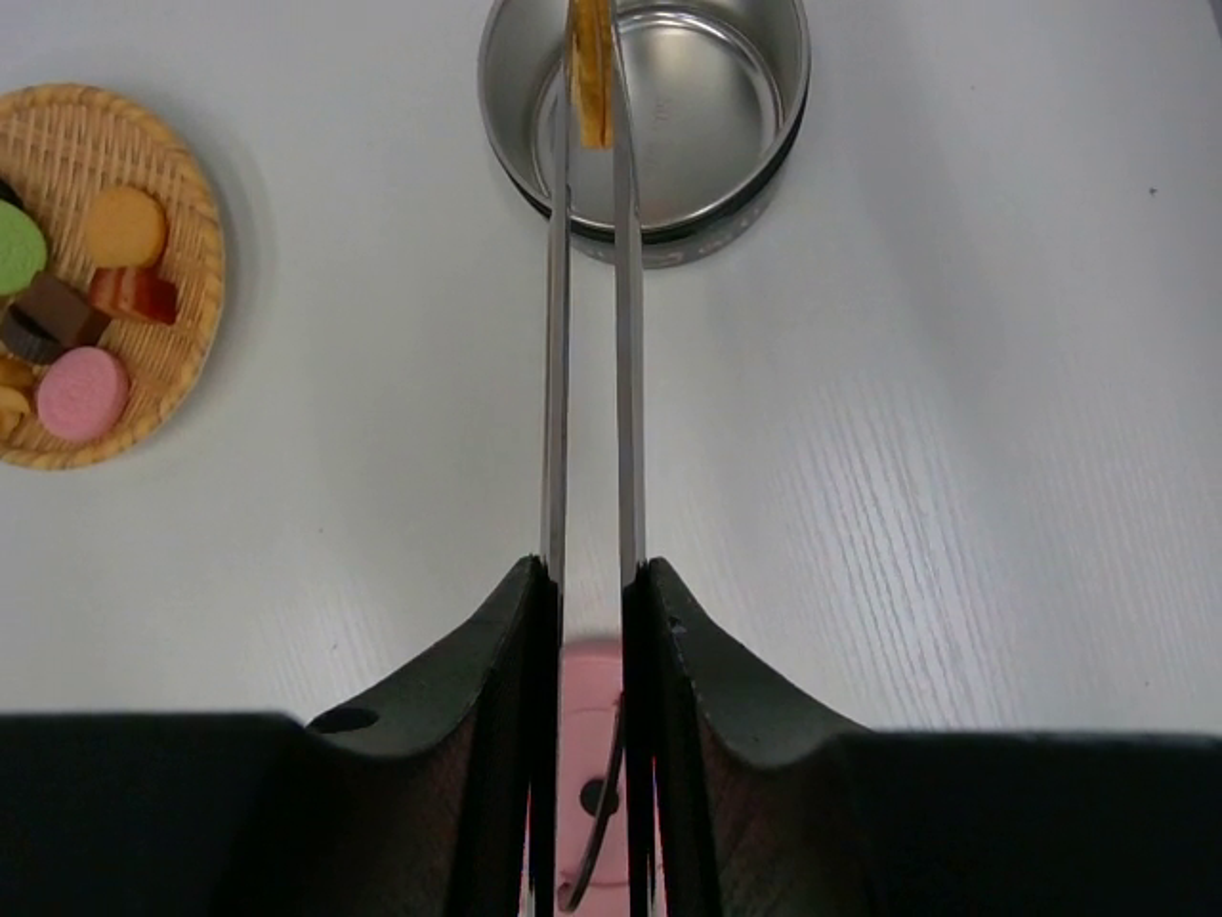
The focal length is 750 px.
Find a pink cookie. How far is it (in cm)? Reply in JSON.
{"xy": [83, 392], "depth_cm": 33.7}
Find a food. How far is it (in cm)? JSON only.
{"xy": [125, 224], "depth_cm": 33.6}
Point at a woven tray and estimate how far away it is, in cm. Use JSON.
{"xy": [73, 142], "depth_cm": 34.5}
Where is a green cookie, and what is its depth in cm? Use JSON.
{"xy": [23, 247], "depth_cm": 34.2}
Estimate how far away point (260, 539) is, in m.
0.348
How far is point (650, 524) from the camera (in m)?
0.322
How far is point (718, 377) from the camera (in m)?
0.317
